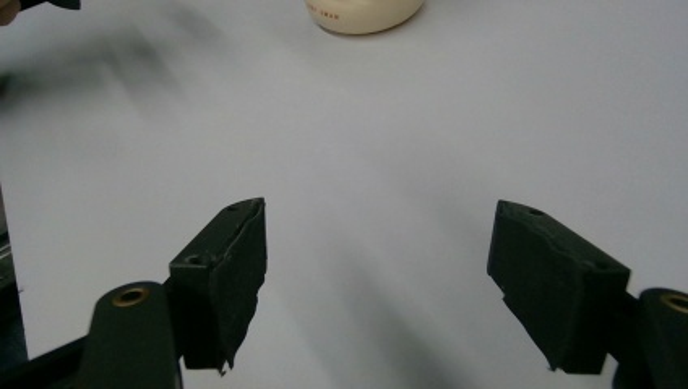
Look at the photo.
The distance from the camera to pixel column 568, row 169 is 183 mm.
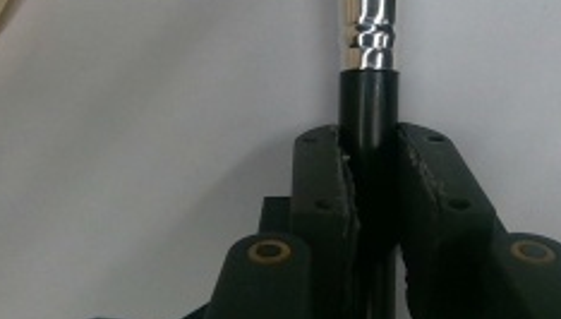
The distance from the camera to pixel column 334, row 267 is 71 mm.
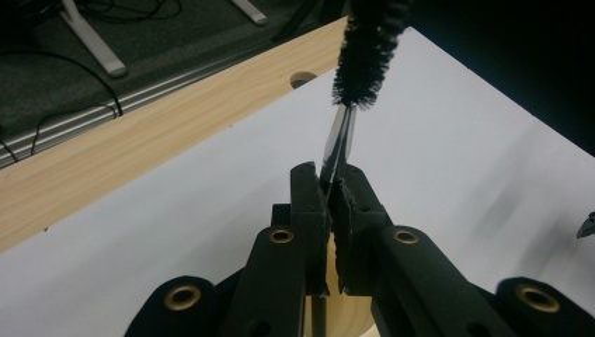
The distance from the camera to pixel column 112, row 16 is 1377 mm.
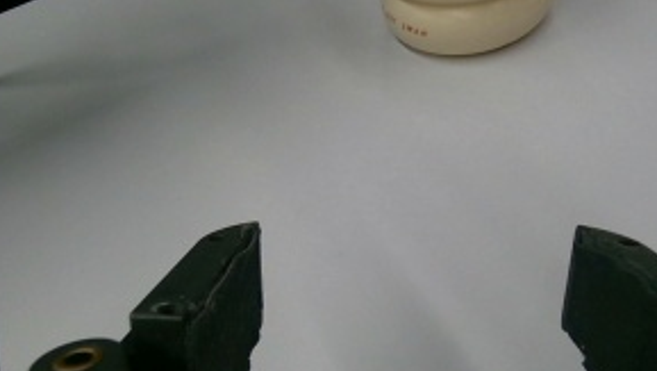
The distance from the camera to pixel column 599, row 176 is 211 mm.
